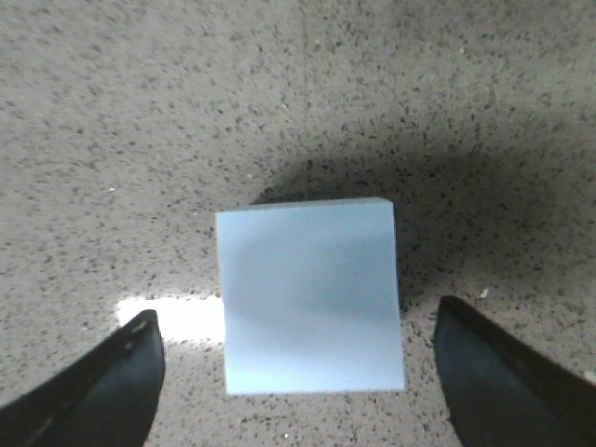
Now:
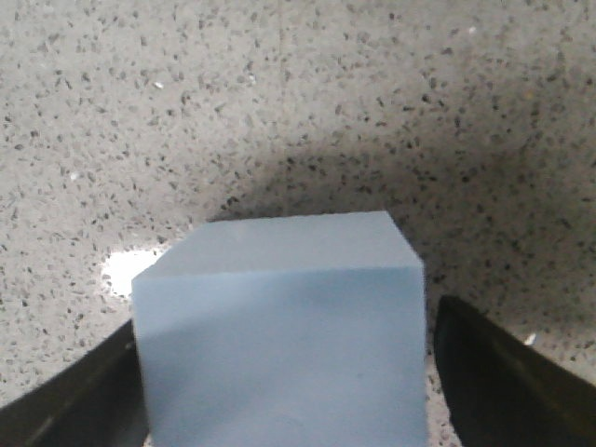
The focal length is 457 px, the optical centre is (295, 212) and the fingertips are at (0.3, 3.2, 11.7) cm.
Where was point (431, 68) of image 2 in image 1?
[406, 100]
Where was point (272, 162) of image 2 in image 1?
[297, 163]
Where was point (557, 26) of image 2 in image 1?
[488, 73]
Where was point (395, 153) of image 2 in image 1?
[382, 157]
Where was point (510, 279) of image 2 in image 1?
[467, 247]
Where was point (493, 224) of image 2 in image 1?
[452, 207]
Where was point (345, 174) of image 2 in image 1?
[348, 171]
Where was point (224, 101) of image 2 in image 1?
[265, 121]
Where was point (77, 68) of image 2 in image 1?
[166, 99]
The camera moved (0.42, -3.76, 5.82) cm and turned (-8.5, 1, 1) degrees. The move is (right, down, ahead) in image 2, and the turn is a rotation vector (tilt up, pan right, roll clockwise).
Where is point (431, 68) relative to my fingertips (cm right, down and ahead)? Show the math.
In image 1: (406, 100)
Lens distortion: small
Corrected for the turn = (406, 100) rotated by (8.5, -1, -1) degrees = (400, 24)
Disparity in y = 24 − 68 = -44 px
Pixels from centre = 24 − 212 = -188 px
Depth = (focal length × move down − pixels from centre × move ahead) / disparity = (457 × (-3.76) − (-188) × 5.82) / (-44) = (-1718.32 − (-1094.16)) / (-44) = -624.16 / (-44) = 14.2 cm
Right of the camera = (x − centre x) × depth / focal length = (431 − 295) × 14.2 / 457 = 4.2 cm
Down from the camera = (y − centre y) × depth / focal length = (68 − 212) × 14.2 / 457 = -4.5 cm
From the fingertips = (right, down, depth) − fingertips = (4.2, -4.5, 14.2) − (0.3, 3.2, 11.7) = (3.9, -7.7, 2.5) cm
Between the fingers? no
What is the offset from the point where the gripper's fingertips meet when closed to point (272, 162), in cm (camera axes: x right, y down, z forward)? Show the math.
In image 1: (297, 163)
Lens distortion: small
Corrected for the turn = (297, 163) rotated by (8.5, -1, -1) degrees = (287, 93)
Disparity in y = 93 − 162 = -69 px
Pixels from centre = 93 − 212 = -119 px
Depth = (focal length × move down − pixels from centre × move ahead) / disparity = (457 × (-3.76) − (-119) × 5.82) / (-69) = (-1718.32 − (-692.58)) / (-69) = -1025.74 / (-69) = 14.9 cm
Right of the camera = (x − centre x) × depth / focal length = (272 − 295) × 14.9 / 457 = -0.7 cm
Down from the camera = (y − centre y) × depth / focal length = (162 − 212) × 14.9 / 457 = -1.6 cm
From the fingertips = (right, down, depth) − fingertips = (-0.7, -1.6, 14.9) − (0.3, 3.2, 11.7) = (-1.0, -4.8, 3.2) cm
Between the fingers? no
